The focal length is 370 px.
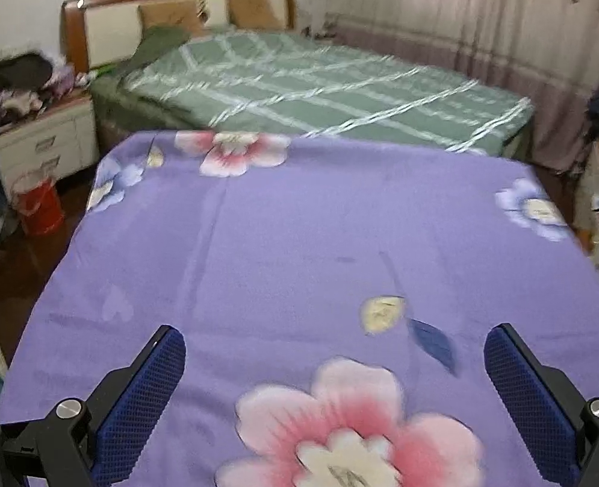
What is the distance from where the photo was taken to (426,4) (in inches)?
100.96

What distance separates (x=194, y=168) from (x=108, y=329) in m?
0.278

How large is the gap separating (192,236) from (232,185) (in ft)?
0.364

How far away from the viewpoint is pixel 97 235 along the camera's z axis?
366 millimetres

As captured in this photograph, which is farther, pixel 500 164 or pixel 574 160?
pixel 574 160

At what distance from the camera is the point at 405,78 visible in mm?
1836

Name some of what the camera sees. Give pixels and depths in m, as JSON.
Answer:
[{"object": "purple cloth", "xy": [303, 241], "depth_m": 0.382}, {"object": "red bucket", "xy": [41, 205], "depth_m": 1.402}]

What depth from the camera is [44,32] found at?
146.3 cm

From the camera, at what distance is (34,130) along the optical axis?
138.2 cm

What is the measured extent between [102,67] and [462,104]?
1.994 m

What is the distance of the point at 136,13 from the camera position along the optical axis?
5.868ft

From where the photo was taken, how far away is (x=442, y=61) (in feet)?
8.934

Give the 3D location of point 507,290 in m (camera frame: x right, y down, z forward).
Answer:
(0.211, 0.050, 0.332)

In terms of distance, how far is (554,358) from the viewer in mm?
264

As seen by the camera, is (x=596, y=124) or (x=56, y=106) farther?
(x=596, y=124)

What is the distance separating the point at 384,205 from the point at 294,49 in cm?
226.3

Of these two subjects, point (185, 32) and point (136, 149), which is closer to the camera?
point (136, 149)

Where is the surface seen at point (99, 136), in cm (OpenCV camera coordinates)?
(-107.6, -55.2, 171.0)
